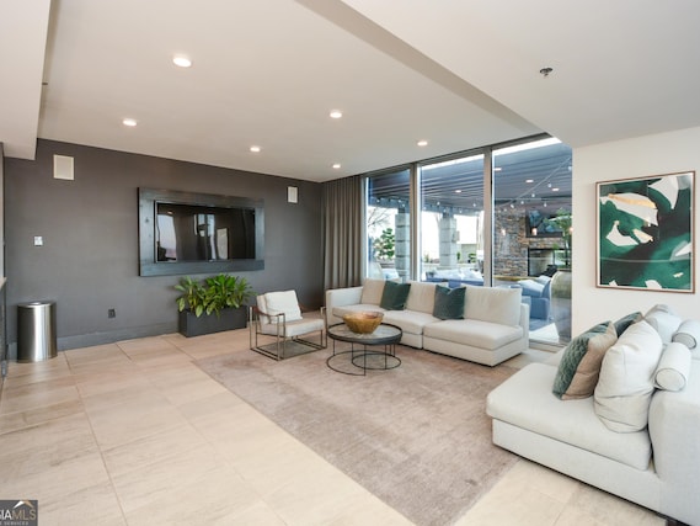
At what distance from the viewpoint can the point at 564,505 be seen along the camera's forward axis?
1942mm

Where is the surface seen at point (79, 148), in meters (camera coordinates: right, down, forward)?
(-3.58, -1.51, 4.98)

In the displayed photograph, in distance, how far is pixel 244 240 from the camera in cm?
658

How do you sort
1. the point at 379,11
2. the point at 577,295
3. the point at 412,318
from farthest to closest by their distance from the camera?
the point at 412,318
the point at 577,295
the point at 379,11

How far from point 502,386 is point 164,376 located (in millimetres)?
3266

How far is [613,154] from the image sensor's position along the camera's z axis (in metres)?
3.80

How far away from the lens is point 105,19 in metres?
2.26

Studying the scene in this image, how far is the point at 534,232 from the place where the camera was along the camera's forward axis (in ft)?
16.3

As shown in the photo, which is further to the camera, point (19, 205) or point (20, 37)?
point (19, 205)

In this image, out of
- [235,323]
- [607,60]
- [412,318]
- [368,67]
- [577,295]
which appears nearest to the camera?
[607,60]

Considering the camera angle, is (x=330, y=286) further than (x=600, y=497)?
Yes

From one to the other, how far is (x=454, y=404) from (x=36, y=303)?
503 centimetres

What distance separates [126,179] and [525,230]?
18.5ft

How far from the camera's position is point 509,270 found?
5211mm

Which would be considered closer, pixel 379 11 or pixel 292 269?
pixel 379 11

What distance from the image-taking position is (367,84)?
10.3 ft

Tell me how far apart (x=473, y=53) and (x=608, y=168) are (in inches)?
102

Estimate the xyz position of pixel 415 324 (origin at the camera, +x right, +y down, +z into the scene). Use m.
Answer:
(0.83, 0.78, 4.73)

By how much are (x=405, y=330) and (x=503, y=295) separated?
1.29 m

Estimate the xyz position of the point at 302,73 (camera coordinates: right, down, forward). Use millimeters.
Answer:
(-376, -1491, 2947)

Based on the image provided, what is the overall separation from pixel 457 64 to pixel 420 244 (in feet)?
13.3

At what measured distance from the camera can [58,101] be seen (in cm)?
348

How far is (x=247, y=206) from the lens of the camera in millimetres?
6586
